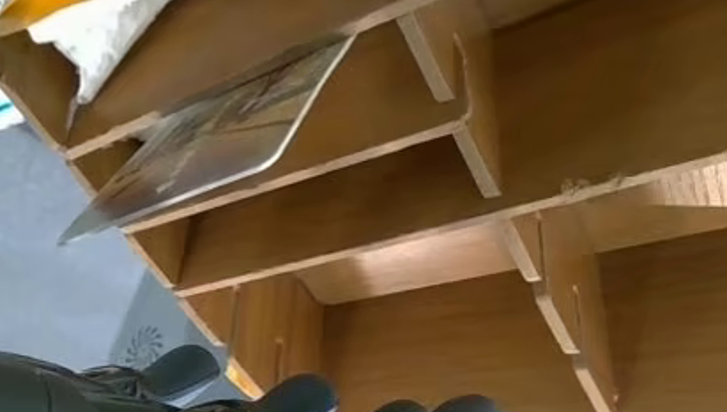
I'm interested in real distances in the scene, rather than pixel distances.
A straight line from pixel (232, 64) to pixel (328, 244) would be 0.05 metres long.
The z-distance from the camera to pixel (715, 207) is 0.22 metres.
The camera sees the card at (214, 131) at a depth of 0.15 metres.
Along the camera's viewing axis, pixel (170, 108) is 0.18 metres out.
